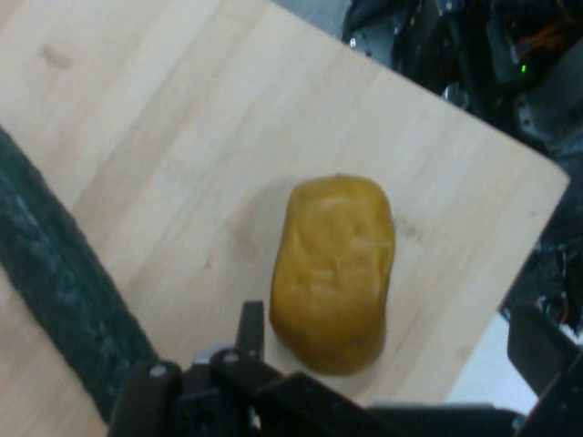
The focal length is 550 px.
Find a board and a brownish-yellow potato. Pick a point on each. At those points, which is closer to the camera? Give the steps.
Board: at (183, 137), depth: about 30.0 cm
Brownish-yellow potato: at (335, 271), depth: about 23.9 cm
Compare the depths: 23.9 < 30.0
Answer: brownish-yellow potato
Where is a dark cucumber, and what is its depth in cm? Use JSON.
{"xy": [64, 301], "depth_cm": 25.1}
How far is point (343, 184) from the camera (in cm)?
25.4
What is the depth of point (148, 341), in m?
0.26
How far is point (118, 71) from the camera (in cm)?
30.7
